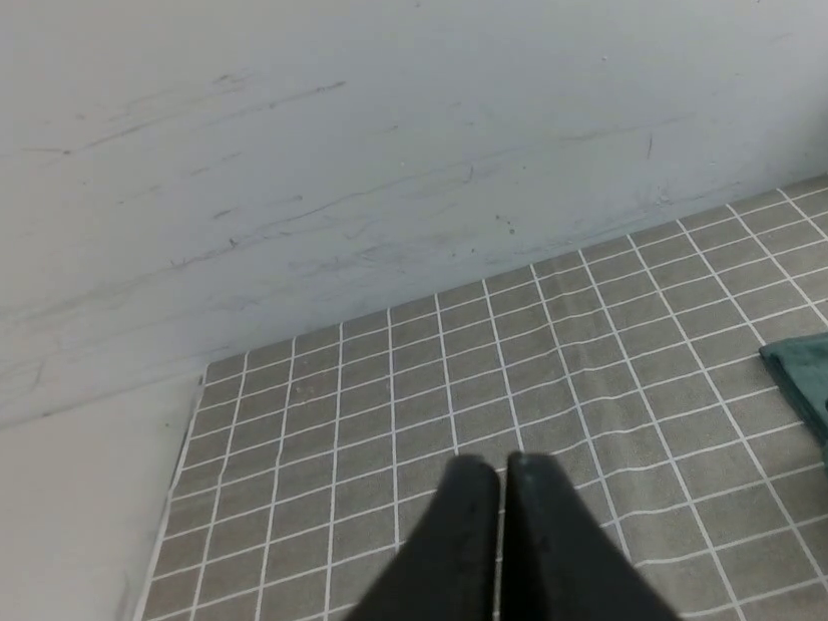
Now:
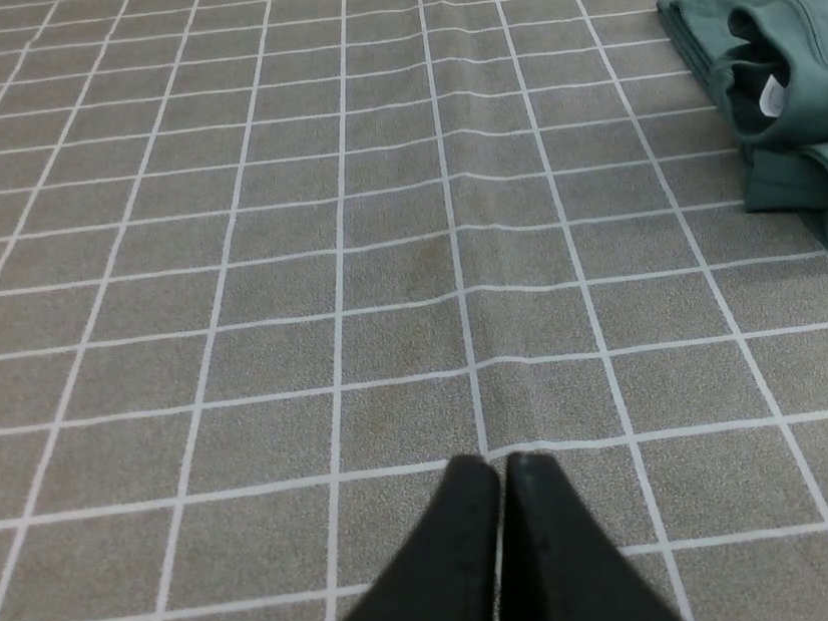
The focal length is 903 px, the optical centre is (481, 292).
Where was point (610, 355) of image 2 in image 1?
out of view
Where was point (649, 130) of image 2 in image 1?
[782, 493]
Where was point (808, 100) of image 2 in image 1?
out of view
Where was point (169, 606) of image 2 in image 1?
out of view
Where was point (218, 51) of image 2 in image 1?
[422, 447]
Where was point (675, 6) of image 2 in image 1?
[775, 357]
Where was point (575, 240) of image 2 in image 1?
[748, 620]
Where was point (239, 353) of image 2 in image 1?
out of view
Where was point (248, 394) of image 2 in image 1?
out of view
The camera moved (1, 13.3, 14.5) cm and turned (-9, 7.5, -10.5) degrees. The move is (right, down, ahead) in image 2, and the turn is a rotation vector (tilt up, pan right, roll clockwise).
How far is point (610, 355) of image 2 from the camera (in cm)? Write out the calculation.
Match in image 1: out of view, so can't triangulate
Depth ≈ 31.7 cm
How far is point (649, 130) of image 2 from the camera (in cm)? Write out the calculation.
Match in image 1: (782, 493)
Lens distortion: small
With the camera's turn undone = (782, 493) rotated by (9, -7.5, 10.5) degrees = (624, 382)
Disparity in y = 382 - 130 = 252 px
Pixels from centre = 382 - 292 = 90 px
Depth = (focal length * move down - pixels from centre * move ahead) / disparity = (903 * 13.3 - 90 * 14.5) / 252 = (12009.9 - 1305) / 252 = 10704.9 / 252 = 42.5 cm
